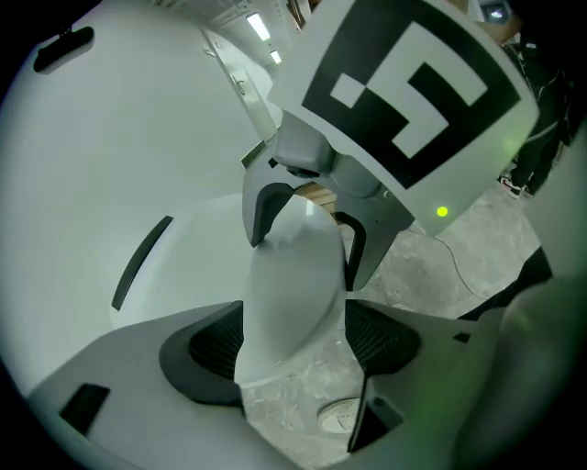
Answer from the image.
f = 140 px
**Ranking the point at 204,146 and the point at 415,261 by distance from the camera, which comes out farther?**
point at 204,146

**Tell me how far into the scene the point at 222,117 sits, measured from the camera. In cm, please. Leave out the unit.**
95.2

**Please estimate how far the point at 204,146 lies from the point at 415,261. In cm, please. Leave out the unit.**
138.4

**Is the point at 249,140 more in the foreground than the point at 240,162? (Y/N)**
N.

